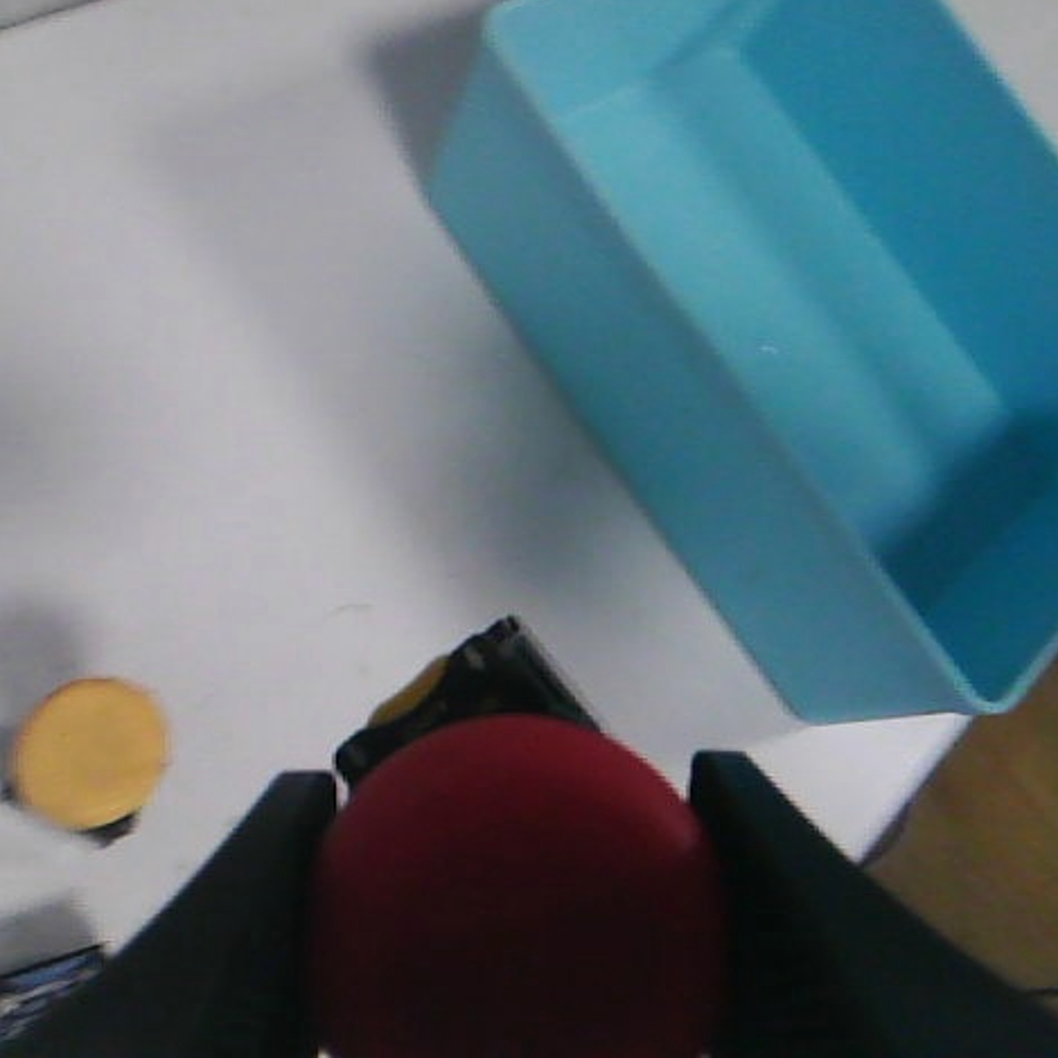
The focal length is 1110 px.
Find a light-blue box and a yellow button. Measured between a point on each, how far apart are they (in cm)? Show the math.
Light-blue box: pixel (883, 371), depth ≈ 55.5 cm
Yellow button: pixel (91, 752), depth ≈ 29.1 cm
Difference in the image plane ≈ 31.3 cm
Depth difference = 55.5 − 29.1 = 26.4 cm
Distance = √(difference in the image plane² + depth difference²) = √(31.3² + 26.4²) = 40.9 cm
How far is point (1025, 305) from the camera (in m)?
0.545
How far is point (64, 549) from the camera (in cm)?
37.8
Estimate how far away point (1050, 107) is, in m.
0.674
